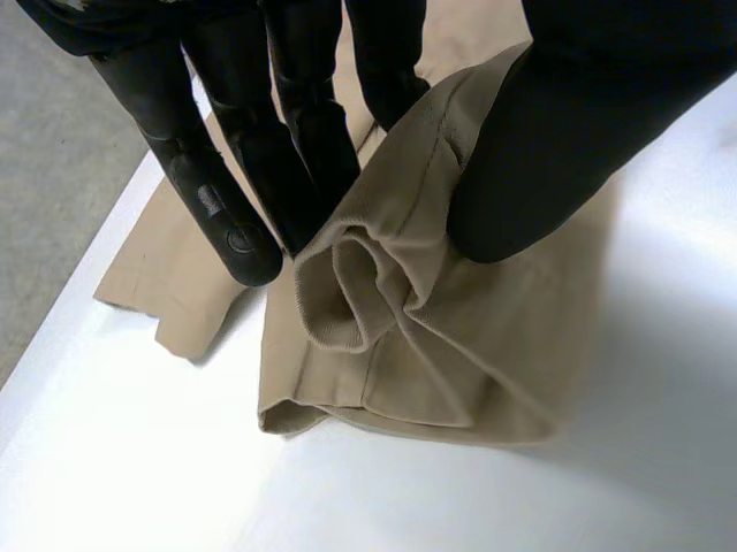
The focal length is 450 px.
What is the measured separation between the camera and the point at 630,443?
0.196 metres

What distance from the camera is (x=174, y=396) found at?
1.241 ft

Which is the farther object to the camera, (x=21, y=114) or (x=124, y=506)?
(x=21, y=114)

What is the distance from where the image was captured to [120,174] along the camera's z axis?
0.619 m

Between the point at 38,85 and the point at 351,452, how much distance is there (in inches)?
23.05

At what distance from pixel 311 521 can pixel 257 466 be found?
0.059 metres

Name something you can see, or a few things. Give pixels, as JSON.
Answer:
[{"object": "tan cloth", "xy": [381, 298]}]

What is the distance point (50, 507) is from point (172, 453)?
6.38 inches

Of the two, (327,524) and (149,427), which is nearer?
(327,524)

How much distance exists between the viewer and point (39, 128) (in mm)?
551

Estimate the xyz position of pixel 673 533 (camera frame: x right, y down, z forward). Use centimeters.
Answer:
(12.0, 10.0, 17.7)

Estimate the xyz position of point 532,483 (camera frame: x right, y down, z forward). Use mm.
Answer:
(76, 95, 208)

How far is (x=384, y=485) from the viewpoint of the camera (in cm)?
24.5

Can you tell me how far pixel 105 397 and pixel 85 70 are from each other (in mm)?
418

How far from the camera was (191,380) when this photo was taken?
0.376 meters

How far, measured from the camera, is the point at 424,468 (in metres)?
0.237

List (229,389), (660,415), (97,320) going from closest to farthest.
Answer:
(660,415) < (229,389) < (97,320)

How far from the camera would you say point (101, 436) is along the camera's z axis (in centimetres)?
40.8
